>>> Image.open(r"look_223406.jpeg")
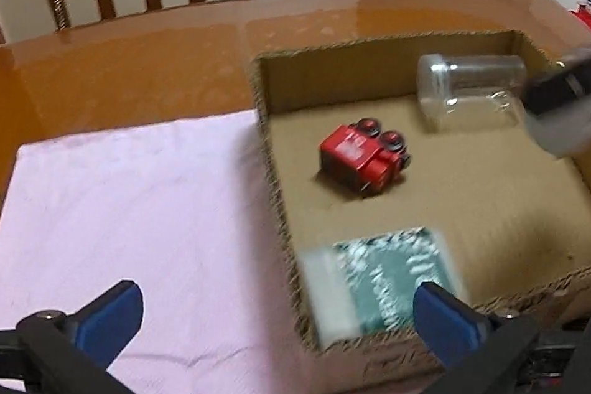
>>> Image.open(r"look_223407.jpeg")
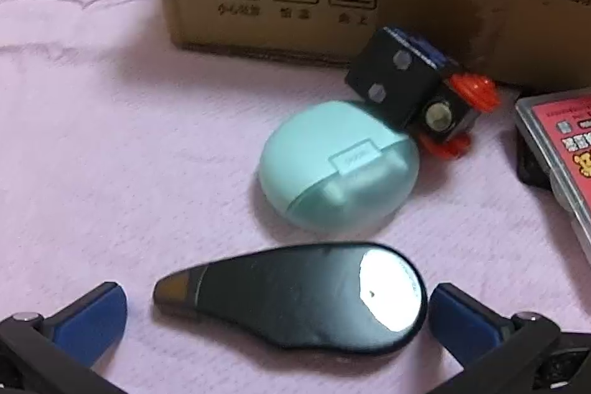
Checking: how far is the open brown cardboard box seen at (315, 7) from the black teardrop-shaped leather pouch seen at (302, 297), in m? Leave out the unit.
0.119
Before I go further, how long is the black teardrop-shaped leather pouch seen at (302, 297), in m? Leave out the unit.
0.087
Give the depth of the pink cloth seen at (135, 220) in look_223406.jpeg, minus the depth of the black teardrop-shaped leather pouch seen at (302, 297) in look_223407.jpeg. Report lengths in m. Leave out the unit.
0.197
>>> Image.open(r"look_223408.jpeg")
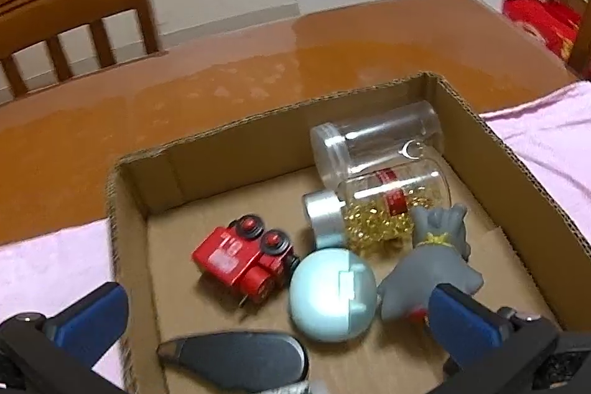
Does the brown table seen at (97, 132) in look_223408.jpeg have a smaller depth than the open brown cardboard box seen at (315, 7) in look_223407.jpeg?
no
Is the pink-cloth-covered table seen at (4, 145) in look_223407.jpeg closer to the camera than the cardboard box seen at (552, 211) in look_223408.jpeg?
yes
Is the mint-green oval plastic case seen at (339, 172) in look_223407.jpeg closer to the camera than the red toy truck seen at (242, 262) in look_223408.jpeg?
yes
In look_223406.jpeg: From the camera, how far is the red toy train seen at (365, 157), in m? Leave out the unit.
0.314
